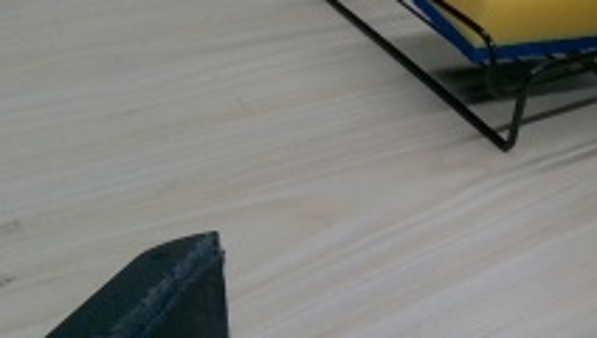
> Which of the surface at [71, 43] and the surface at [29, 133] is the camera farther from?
The surface at [71, 43].
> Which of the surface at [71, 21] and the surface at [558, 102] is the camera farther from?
The surface at [71, 21].
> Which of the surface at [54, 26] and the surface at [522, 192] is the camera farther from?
The surface at [54, 26].
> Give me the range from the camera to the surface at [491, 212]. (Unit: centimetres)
24.9 cm.
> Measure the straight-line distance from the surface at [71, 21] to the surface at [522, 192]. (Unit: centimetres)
26.6 cm.
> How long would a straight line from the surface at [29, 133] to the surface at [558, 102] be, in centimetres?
25.6 cm.
